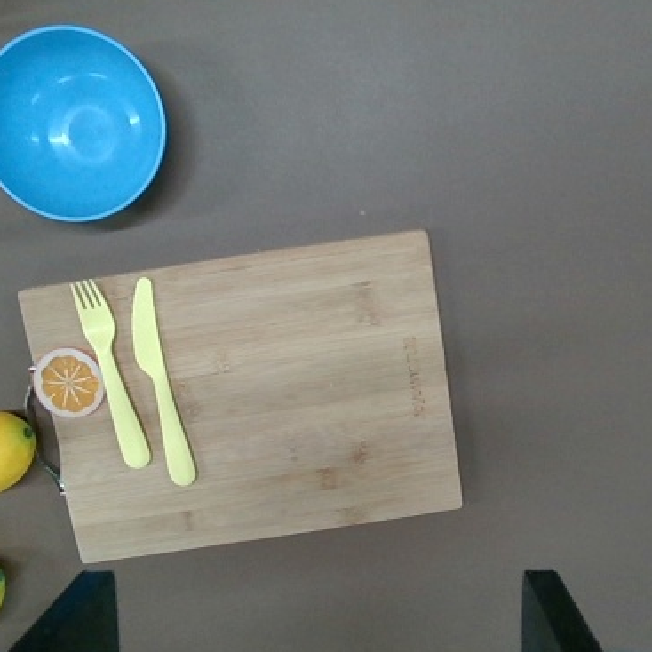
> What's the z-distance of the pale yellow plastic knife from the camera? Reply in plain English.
54.9 centimetres from the camera.
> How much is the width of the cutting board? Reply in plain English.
roughly 32.2 centimetres
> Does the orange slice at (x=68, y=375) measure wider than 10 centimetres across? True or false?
false
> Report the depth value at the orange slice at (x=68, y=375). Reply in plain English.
Roughly 55.1 centimetres.
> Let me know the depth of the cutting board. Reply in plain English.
Its depth is about 55.8 centimetres.
